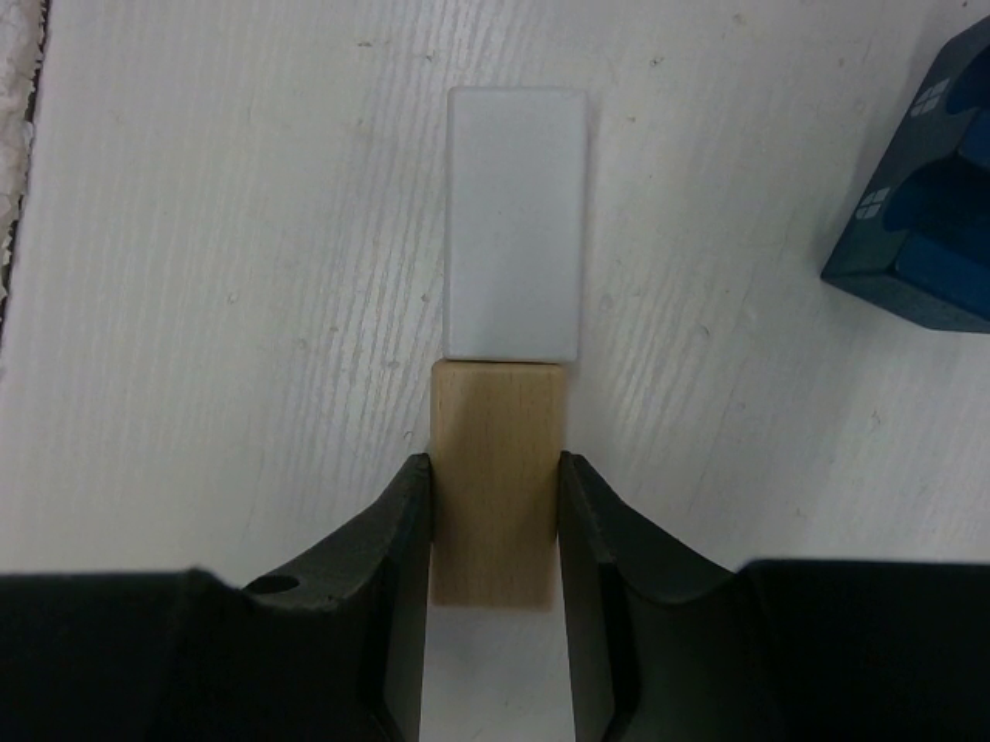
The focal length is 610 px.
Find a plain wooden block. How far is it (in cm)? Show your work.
Pixel: (495, 479)
Edge pixels: (491, 608), (499, 364)
Size in the image = sqrt((499 - 491)^2 + (608 - 364)^2) = 244 px
Real size ≈ 5.6 cm
Distance from the camera = focal length * real size / size in the image = 610 * 5.6 / 244 = 14.0 cm
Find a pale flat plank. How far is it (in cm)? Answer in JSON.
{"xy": [514, 223], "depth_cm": 13.4}
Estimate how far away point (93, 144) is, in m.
0.14
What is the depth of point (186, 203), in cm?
14.3
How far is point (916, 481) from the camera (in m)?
0.14
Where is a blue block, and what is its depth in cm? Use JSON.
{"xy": [930, 201], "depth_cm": 12.2}
